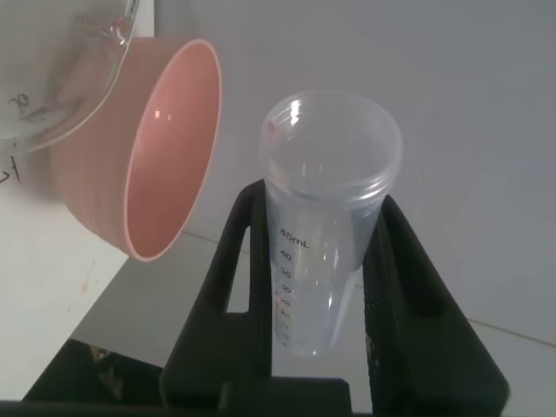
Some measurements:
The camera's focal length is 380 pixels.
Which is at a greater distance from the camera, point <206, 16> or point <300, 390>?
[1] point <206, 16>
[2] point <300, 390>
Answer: 1
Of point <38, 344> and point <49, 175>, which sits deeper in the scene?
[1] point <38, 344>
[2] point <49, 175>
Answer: 1
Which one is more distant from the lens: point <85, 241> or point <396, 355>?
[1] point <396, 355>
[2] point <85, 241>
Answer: 2
